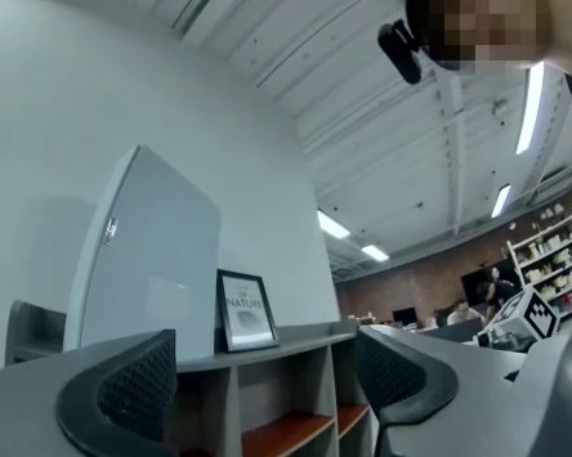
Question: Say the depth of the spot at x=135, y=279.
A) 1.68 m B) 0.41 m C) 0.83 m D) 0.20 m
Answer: D

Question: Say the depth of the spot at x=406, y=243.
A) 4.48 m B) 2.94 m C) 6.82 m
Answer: A

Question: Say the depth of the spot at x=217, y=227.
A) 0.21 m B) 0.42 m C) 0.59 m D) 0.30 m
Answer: B

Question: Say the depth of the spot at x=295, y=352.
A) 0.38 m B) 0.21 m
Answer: A

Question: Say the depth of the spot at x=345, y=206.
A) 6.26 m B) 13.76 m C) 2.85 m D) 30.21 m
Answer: C

